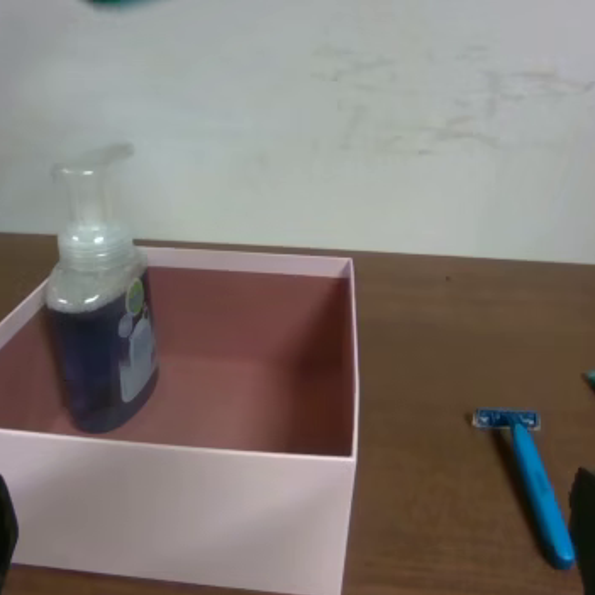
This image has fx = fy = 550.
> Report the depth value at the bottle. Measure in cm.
Approximately 31.3 cm.
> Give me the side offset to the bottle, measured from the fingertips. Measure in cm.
Approximately 10.4 cm to the left.
